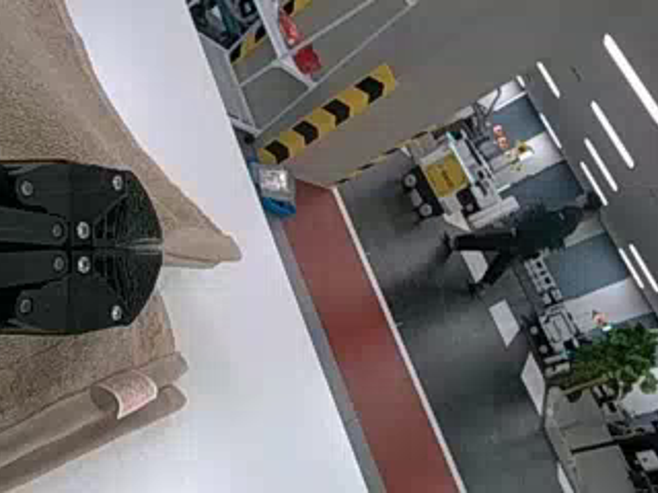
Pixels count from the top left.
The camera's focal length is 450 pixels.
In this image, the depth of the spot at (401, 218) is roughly 15.2 ft.
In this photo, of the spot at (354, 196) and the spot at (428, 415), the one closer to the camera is the spot at (428, 415).
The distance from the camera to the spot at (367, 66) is 6.8 ft.
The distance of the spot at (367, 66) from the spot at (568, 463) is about 17.9 ft.
